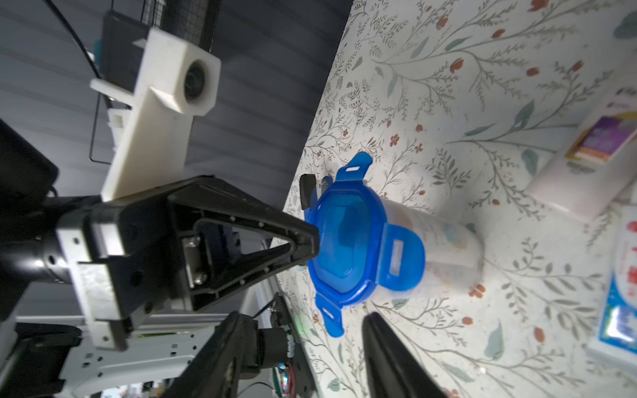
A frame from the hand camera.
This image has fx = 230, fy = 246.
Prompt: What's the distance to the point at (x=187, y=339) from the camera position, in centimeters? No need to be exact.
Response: Around 36 cm.

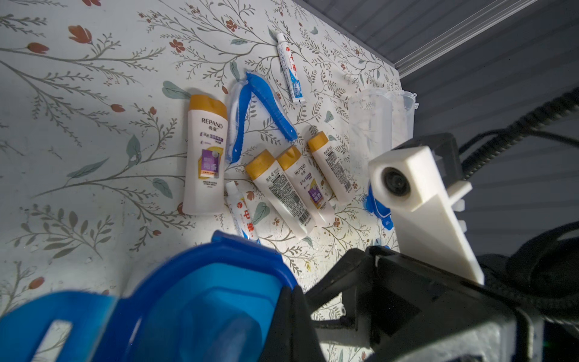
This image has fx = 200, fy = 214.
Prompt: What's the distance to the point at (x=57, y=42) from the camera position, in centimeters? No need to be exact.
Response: Around 17 cm.

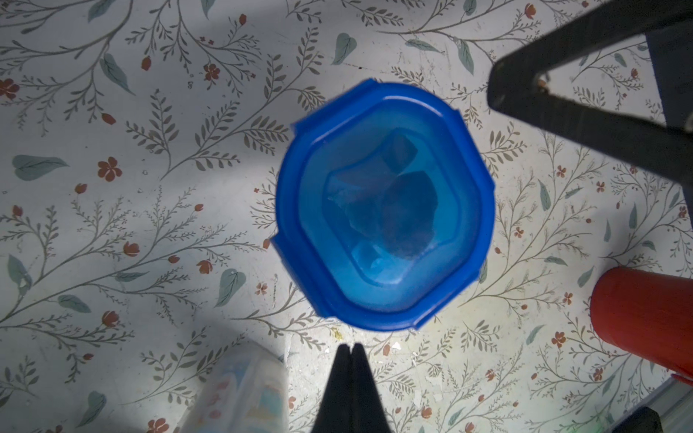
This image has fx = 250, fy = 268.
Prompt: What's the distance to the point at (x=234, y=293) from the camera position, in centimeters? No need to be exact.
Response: Around 21 cm.

